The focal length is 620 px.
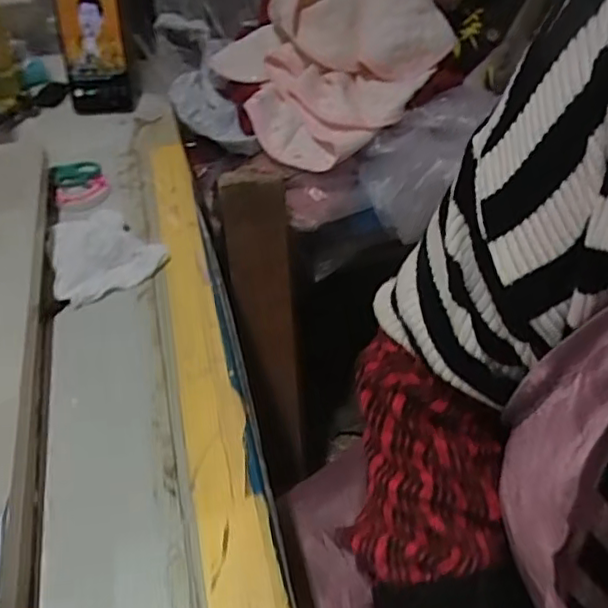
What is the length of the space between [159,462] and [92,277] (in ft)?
0.672

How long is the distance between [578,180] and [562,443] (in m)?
0.108

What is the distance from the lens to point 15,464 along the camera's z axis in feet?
1.314

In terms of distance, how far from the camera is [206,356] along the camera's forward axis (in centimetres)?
53.0

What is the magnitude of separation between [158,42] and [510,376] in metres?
0.851

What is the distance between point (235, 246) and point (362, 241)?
0.620 ft

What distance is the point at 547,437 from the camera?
0.895ft

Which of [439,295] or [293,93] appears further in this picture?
[293,93]

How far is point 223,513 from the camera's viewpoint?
42.5cm

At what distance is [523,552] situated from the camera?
0.292 metres

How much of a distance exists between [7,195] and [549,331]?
545mm

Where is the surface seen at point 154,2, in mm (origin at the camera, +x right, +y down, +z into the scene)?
(-224, -452, 927)

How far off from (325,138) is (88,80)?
32.3cm

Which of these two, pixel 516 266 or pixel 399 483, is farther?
pixel 399 483

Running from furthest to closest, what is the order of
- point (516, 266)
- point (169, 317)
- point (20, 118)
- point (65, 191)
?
point (20, 118) → point (65, 191) → point (169, 317) → point (516, 266)

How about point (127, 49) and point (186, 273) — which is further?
point (127, 49)

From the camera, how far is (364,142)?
0.819 m

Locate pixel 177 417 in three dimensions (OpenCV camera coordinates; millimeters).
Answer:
(-96, 86, 482)

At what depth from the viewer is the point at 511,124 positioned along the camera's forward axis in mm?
257

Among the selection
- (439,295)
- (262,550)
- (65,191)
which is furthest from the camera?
(65,191)

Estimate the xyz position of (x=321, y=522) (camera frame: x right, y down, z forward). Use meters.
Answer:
(0.016, 0.194, 0.564)

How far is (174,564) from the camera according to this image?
0.404 m

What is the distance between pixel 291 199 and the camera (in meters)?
0.805
